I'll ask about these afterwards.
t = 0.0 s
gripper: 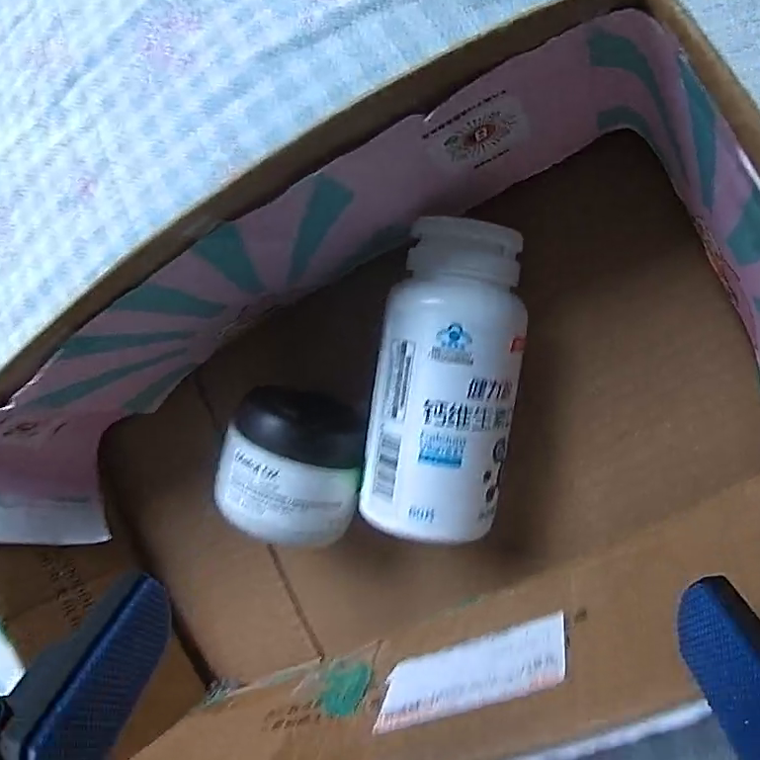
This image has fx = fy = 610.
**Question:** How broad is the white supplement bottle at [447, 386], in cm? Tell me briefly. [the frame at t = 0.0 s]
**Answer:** Roughly 5 centimetres.

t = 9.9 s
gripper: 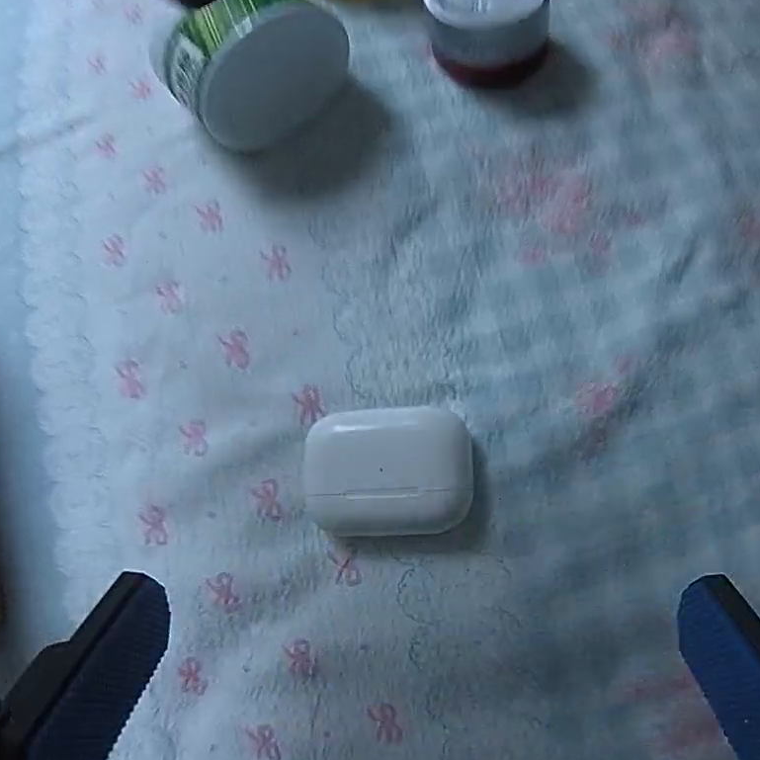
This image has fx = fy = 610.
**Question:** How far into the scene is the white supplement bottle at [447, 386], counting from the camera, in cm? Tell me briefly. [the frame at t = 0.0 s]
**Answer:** Its depth is about 18 centimetres.

